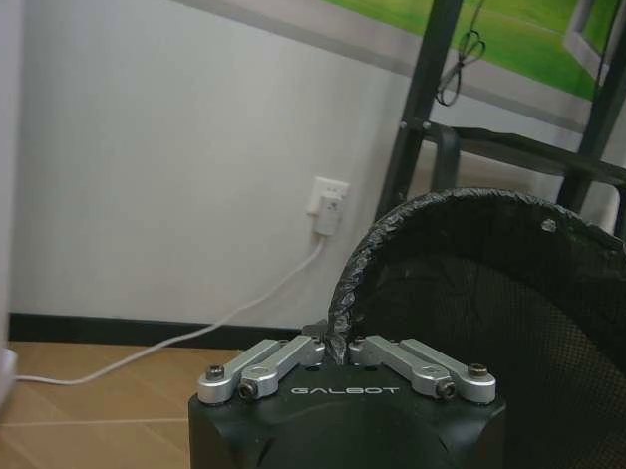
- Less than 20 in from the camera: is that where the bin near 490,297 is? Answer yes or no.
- yes
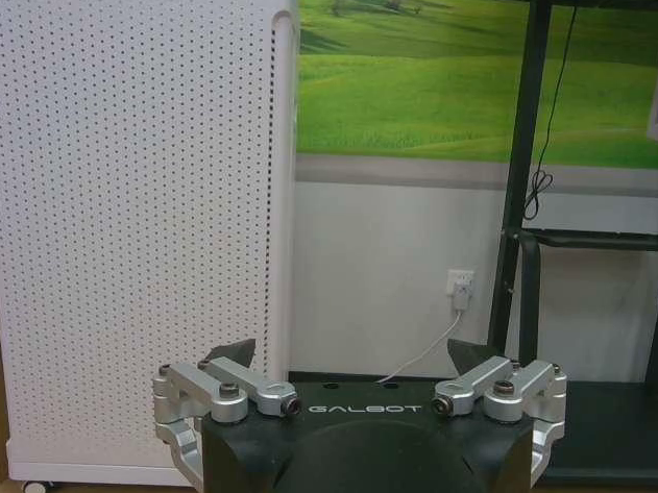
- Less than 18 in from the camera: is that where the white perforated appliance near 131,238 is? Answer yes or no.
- no
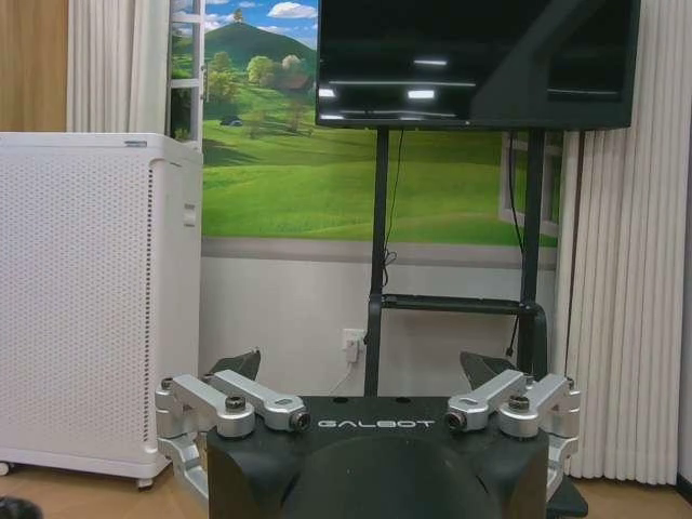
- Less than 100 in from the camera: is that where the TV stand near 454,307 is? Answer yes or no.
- yes
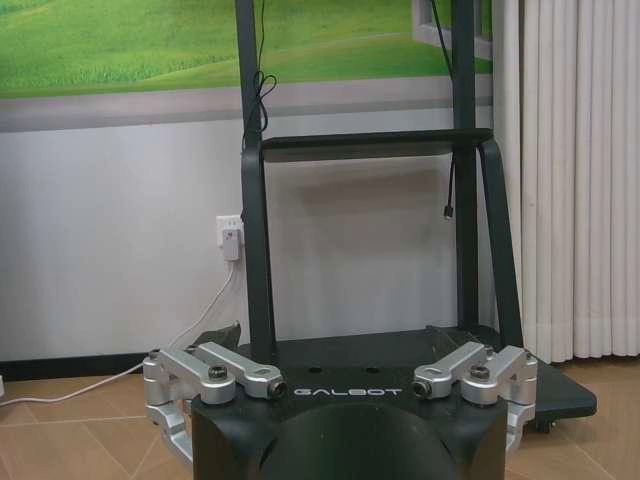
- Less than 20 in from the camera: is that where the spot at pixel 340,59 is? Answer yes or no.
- no
